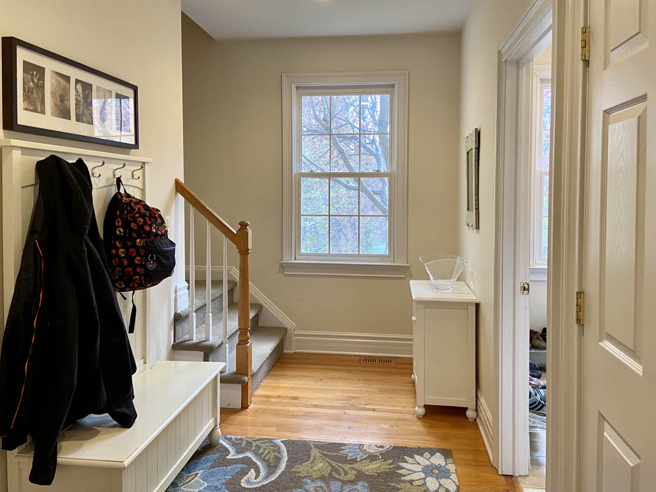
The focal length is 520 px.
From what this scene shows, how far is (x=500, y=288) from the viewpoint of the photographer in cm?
253

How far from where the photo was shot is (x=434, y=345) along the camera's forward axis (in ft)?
10.5

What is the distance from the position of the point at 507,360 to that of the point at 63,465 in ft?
6.30

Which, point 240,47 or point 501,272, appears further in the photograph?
point 240,47

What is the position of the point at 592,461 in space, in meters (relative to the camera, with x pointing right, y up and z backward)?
(0.70, -0.57, -1.38)

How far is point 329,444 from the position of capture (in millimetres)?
2805

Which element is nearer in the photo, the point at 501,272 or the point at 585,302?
the point at 585,302

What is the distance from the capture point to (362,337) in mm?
4516

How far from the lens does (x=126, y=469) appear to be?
5.83 feet

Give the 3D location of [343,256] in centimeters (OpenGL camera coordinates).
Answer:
(14, -9, -454)

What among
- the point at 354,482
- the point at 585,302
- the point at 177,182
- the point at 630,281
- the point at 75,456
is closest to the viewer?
the point at 630,281

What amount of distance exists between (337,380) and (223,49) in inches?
115

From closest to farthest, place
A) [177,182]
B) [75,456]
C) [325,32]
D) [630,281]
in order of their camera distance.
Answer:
[630,281] → [75,456] → [177,182] → [325,32]

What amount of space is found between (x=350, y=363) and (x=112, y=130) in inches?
103

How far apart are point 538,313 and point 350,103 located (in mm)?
2308

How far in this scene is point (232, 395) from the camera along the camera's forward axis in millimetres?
3312

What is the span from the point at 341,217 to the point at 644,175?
11.3 ft

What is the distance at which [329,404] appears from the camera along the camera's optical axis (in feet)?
11.1

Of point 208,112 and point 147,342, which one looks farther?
point 208,112

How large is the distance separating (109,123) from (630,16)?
219cm

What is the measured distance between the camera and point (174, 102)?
3297 millimetres

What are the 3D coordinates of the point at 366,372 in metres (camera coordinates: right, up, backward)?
(0.29, -0.98, -4.04)

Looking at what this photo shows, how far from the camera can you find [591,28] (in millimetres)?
1406
